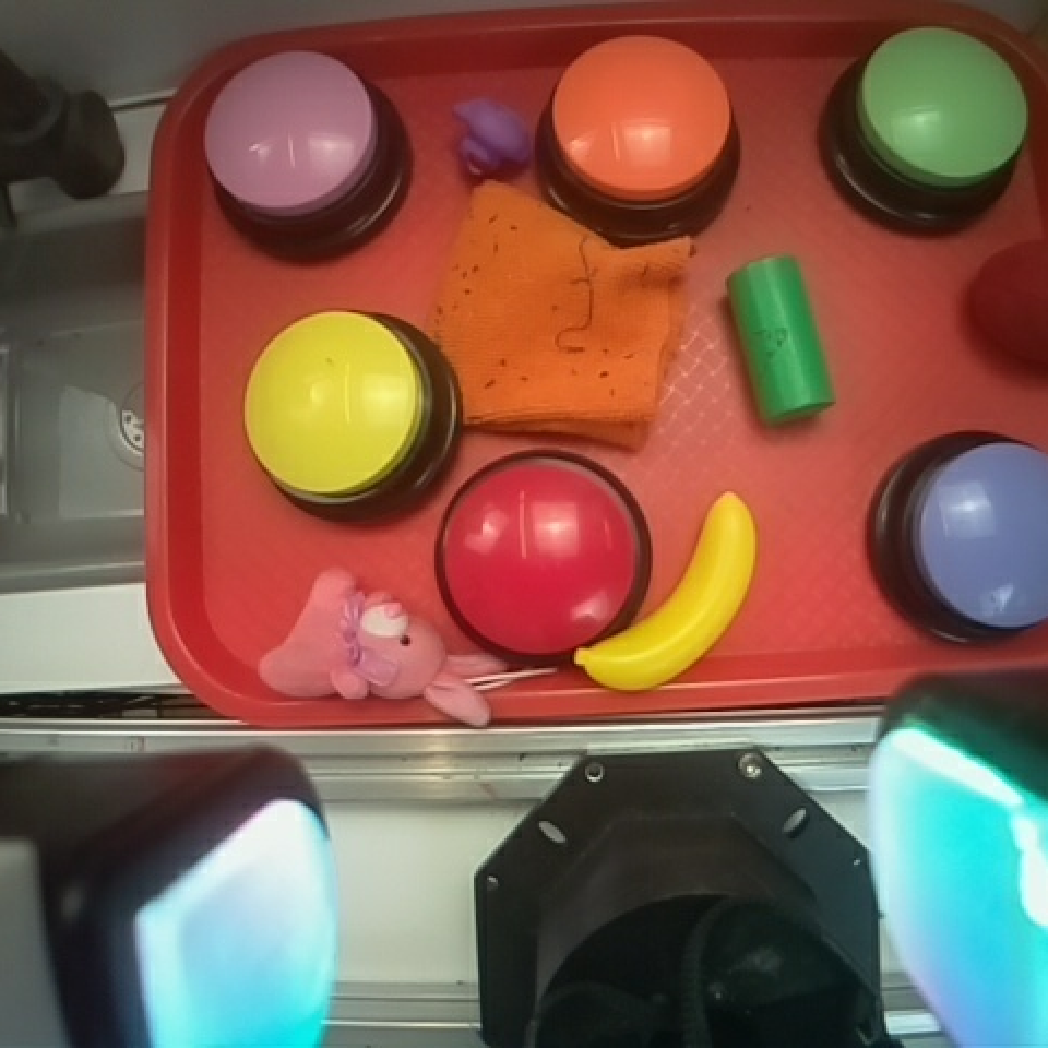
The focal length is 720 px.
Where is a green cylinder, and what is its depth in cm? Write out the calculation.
Pixel: (780, 339)
Opposite edges: (759, 261), (800, 418)
Apparent size = √((800 - 759)² + (418 - 261)²) = 162 px
True size ≈ 6.4 cm
Distance = focal length × true size / apparent size = 720 × 6.4 / 162 = 28.4 cm
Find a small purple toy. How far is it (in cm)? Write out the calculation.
Pixel: (490, 134)
Opposite edges: (489, 101), (498, 175)
Apparent size = √((498 - 489)² + (175 - 101)²) = 75 px
True size ≈ 2.9 cm
Distance = focal length × true size / apparent size = 720 × 2.9 / 75 = 27.8 cm
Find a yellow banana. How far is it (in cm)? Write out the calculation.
Pixel: (680, 599)
Opposite edges: (608, 688), (757, 528)
Apparent size = √((757 - 608)² + (688 - 528)²) = 219 px
True size ≈ 8.6 cm
Distance = focal length × true size / apparent size = 720 × 8.6 / 219 = 28.3 cm
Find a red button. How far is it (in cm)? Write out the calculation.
Pixel: (540, 553)
Opposite edges: (446, 601), (636, 507)
Apparent size = √((636 - 446)² + (601 - 507)²) = 212 px
True size ≈ 8.3 cm
Distance = focal length × true size / apparent size = 720 × 8.3 / 212 = 28.2 cm
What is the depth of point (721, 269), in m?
0.308
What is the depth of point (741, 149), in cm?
30.3
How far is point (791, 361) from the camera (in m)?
0.281
